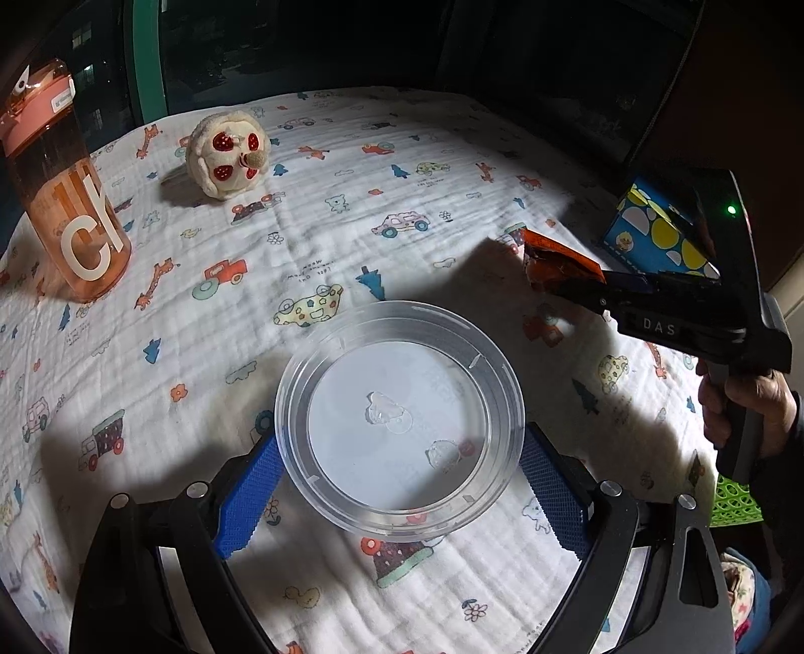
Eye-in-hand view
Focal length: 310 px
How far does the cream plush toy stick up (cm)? I'd say 7.9 cm.
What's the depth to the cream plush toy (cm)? Its depth is about 19.8 cm.
